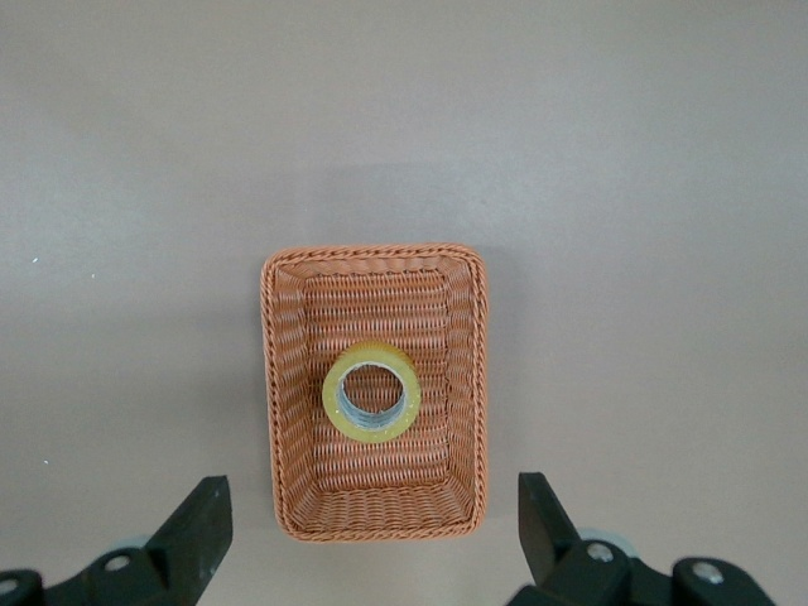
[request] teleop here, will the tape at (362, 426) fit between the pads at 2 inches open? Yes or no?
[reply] No.
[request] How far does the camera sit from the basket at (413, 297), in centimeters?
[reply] 57.9 centimeters or so.
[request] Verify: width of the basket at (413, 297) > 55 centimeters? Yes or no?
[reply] No.
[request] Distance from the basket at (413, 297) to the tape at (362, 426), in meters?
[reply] They're about 0.161 meters apart.
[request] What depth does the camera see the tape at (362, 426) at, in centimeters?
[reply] 56.4 centimeters or so.
